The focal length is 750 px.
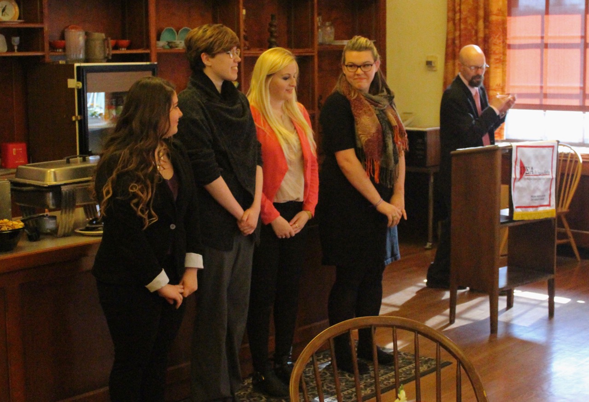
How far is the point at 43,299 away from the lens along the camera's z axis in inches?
102

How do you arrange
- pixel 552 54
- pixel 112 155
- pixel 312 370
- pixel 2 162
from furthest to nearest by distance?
1. pixel 552 54
2. pixel 2 162
3. pixel 312 370
4. pixel 112 155

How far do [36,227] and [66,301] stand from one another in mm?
306

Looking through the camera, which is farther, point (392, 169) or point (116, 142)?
point (392, 169)

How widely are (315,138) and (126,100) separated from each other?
398cm

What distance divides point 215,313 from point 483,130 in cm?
235

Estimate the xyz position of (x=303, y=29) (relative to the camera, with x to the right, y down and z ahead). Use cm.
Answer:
(7, -141, 618)

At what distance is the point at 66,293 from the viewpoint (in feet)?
8.72

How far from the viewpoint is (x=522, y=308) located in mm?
4375

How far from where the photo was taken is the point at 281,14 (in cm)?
625

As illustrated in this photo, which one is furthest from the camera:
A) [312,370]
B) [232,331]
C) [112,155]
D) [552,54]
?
[552,54]

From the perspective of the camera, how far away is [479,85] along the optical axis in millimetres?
4551

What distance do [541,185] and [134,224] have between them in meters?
2.51

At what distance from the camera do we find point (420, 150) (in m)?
6.05

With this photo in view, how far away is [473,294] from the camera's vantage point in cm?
468

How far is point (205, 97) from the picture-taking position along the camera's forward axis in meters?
2.63

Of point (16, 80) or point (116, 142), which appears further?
point (16, 80)

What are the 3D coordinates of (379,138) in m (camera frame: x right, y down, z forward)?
(0.36, -0.26, 3.13)

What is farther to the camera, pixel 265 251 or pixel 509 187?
pixel 509 187

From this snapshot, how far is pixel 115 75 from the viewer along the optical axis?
479 centimetres

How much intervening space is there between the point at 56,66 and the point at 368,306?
2598 mm

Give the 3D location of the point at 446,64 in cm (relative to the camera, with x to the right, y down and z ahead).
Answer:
(128, -116, 632)

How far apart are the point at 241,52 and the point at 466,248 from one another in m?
2.46
